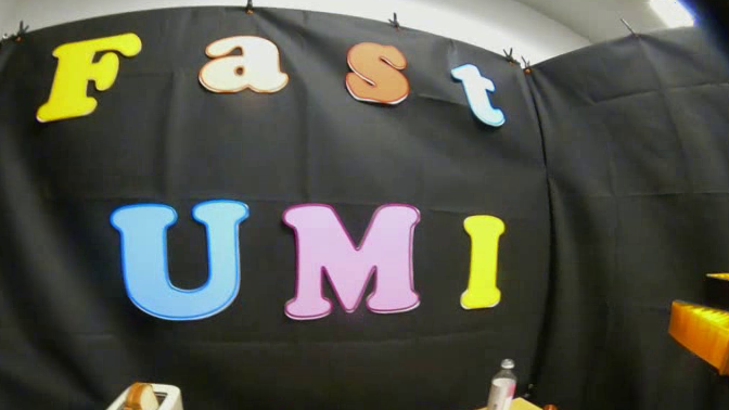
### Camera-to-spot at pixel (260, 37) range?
913 millimetres

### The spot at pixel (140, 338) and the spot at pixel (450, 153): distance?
1014 millimetres

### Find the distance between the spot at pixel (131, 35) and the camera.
775 millimetres

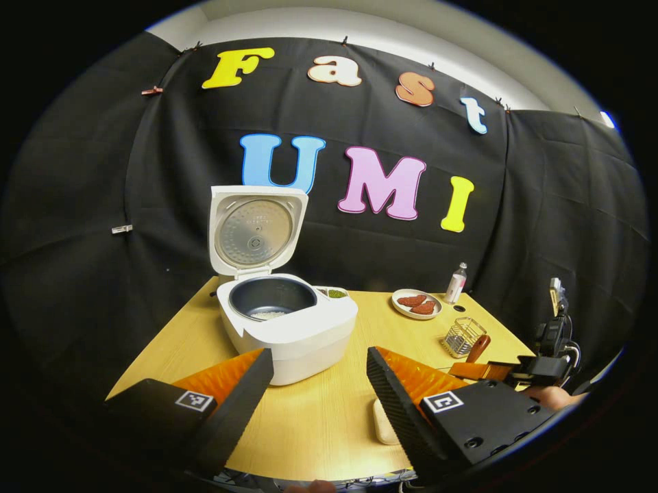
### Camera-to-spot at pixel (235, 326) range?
354 millimetres

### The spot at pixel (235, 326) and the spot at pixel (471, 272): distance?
1174 millimetres

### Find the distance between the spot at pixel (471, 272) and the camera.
1022 millimetres

